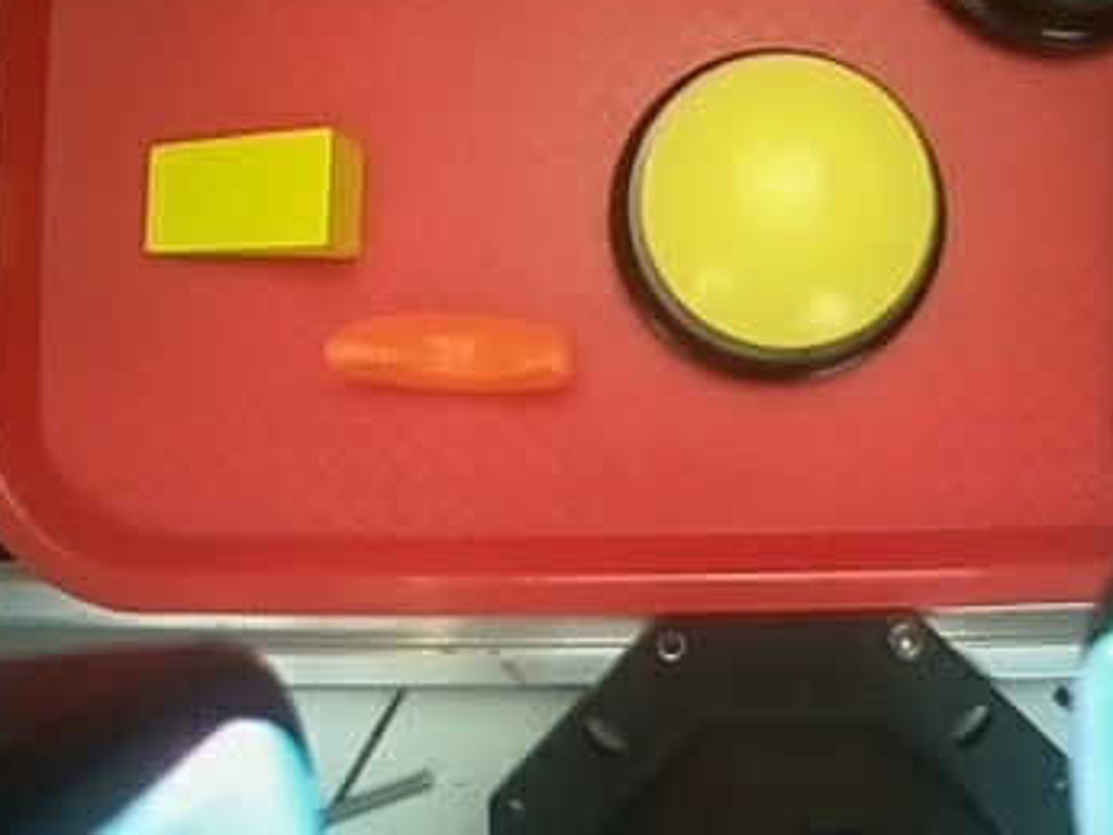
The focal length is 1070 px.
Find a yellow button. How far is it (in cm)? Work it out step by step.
Position in the image: (782, 175)
Edge pixels: (627, 211), (940, 211)
Apparent size = 940 - 627 = 313 px
True size ≈ 7.8 cm
Depth = focal length × true size / apparent size = 1070 × 7.8 / 313 = 26.7 cm
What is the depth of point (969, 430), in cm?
29.4
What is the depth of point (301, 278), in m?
0.29
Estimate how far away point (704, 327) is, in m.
0.27
